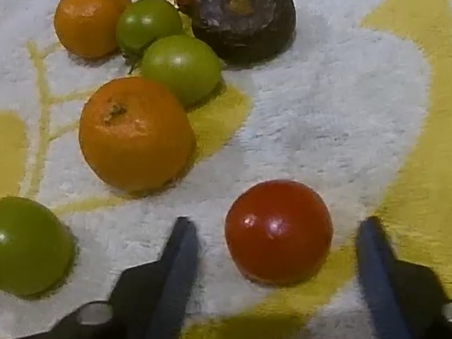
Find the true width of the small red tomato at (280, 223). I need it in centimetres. 2.9 cm.
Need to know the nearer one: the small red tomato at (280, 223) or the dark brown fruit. The small red tomato.
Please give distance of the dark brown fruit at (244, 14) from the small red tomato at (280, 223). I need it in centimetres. 9.1 cm.
